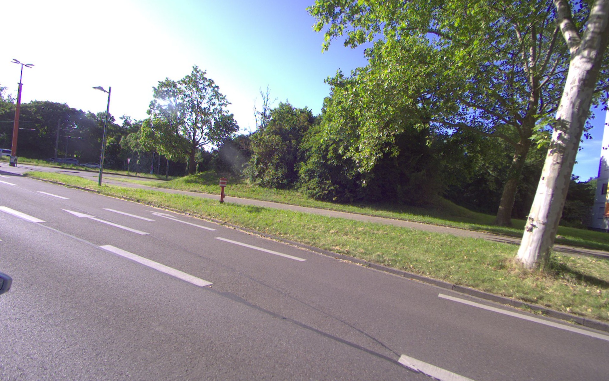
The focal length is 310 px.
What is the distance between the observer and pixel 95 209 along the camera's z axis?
38.3 ft

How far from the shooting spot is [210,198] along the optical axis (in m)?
19.2

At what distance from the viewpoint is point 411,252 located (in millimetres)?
8546

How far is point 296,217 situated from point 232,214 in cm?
263

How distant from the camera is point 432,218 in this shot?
56.5 ft

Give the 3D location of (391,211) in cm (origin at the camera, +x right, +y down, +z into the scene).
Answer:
(499, 70, 1816)

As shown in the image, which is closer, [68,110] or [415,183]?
[415,183]

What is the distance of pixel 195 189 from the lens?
25.3m

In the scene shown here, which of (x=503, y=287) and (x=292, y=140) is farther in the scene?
(x=292, y=140)

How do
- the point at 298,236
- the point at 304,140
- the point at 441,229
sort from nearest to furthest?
the point at 298,236, the point at 441,229, the point at 304,140

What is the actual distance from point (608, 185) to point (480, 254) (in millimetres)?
39066

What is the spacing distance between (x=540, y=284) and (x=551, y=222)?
1.38 meters

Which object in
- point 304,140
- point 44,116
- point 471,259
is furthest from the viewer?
point 44,116

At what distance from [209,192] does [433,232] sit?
56.1ft

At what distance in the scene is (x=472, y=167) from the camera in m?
24.1

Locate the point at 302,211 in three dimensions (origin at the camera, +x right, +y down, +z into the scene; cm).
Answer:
(-19, 61, 1575)

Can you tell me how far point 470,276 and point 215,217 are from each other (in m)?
9.07

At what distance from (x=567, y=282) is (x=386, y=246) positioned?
13.3 feet

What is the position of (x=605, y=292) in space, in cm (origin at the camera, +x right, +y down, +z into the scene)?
(598, 178, 624)

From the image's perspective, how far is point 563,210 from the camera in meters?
6.76

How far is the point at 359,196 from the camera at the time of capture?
65.0ft

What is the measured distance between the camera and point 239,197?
21.7 m

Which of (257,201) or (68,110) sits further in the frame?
(68,110)
